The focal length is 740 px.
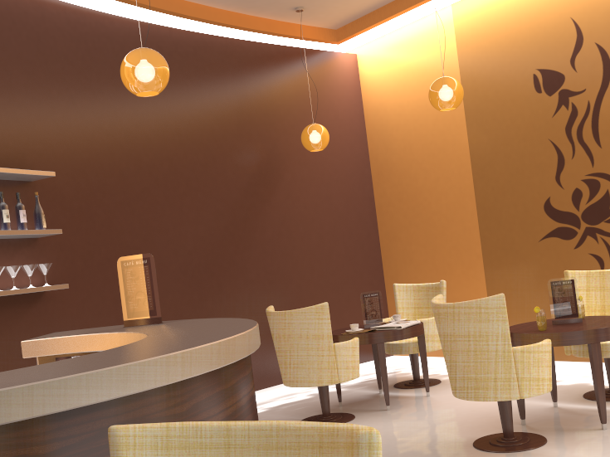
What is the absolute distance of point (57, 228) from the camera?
596 cm

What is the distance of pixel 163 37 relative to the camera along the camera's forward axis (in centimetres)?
721

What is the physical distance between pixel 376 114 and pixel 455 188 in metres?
1.50

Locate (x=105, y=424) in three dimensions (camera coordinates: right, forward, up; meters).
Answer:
(-0.62, 2.29, -0.61)

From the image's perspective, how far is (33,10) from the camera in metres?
6.06

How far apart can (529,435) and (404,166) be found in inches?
166

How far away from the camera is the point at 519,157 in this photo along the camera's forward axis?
24.0 ft

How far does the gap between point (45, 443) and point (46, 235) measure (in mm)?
3792

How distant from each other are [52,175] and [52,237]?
541mm

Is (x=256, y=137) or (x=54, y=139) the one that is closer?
(x=54, y=139)

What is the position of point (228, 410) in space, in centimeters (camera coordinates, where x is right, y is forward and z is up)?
(-30, 282, -70)

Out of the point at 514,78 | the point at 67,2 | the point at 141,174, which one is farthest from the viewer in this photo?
the point at 514,78

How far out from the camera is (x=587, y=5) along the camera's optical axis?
666 centimetres

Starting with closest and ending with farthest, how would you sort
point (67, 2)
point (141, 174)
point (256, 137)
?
point (67, 2) < point (141, 174) < point (256, 137)

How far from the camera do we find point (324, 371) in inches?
231

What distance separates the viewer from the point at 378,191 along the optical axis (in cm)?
891

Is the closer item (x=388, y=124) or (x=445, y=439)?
(x=445, y=439)

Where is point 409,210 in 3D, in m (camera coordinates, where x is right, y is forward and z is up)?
(1.21, 8.52, 0.21)

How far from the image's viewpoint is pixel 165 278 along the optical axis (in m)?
6.86

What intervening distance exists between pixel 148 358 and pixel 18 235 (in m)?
3.34

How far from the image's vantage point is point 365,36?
28.4ft

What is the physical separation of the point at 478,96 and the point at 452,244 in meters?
1.60

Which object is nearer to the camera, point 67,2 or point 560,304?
point 560,304
